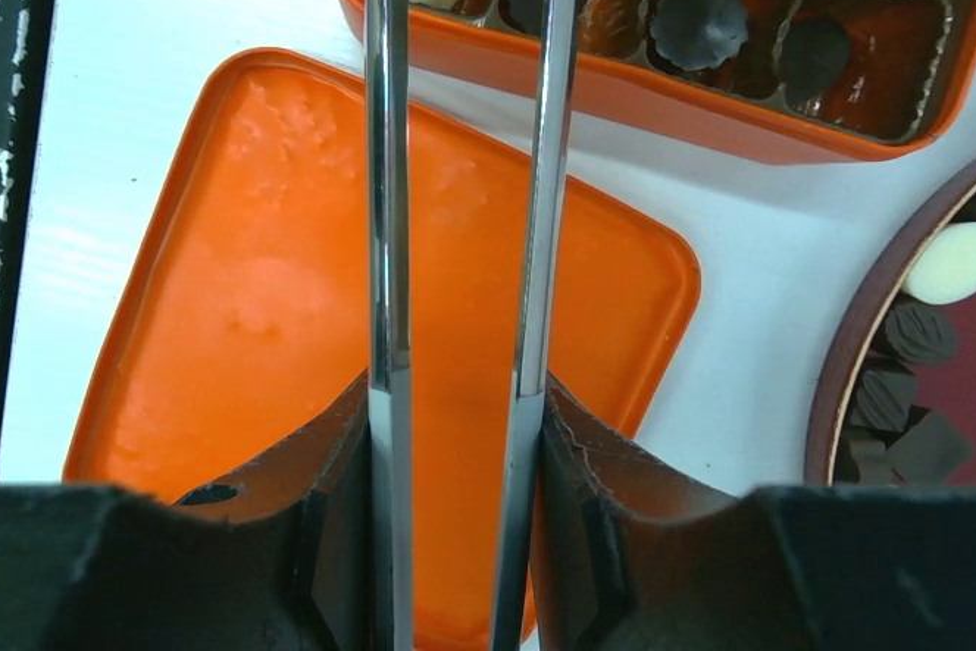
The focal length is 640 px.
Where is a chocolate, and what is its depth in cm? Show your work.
Position in the image: (917, 338)
Edge pixels: (908, 361), (930, 305)
Span in the image = √((930 − 908)² + (361 − 305)²) = 60 px
True span ≈ 2.2 cm
Depth = focal length × true span / span in the image = 640 × 2.2 / 60 = 23.5 cm
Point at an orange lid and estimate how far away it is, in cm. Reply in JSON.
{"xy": [234, 350], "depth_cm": 22.8}
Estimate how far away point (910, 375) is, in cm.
23.4
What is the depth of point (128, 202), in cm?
21.8
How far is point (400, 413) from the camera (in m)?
0.106
